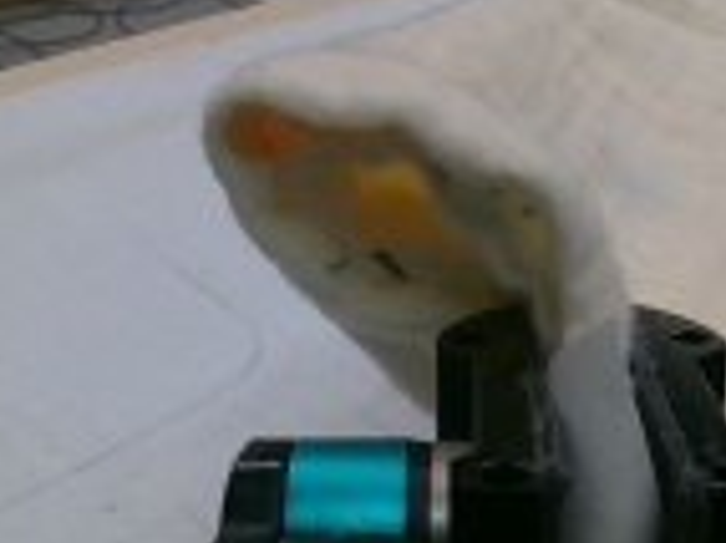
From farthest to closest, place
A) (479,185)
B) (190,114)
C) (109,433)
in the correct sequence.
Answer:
(190,114) > (109,433) > (479,185)

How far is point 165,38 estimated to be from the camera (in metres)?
0.613

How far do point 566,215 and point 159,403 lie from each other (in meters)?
0.235

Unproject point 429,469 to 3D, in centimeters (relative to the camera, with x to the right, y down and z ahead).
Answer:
(0.5, 1.5, 8.3)

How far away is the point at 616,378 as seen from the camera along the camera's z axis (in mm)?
93

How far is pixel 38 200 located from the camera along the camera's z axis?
1.386 feet

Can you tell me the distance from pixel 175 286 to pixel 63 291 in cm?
3.6

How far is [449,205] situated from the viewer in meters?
0.113

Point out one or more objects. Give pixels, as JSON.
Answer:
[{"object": "cloth", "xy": [657, 124]}]

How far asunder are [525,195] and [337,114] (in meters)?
0.022

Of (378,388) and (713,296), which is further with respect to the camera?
(378,388)

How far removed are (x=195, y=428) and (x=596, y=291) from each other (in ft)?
0.726

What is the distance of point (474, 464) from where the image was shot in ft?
0.262

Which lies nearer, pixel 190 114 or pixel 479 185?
pixel 479 185

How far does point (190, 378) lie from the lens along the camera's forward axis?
0.330m

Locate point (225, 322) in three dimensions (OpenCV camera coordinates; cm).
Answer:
(-4.2, 1.7, 35.5)

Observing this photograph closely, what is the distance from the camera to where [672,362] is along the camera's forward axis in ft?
0.319

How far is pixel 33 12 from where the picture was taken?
2459mm
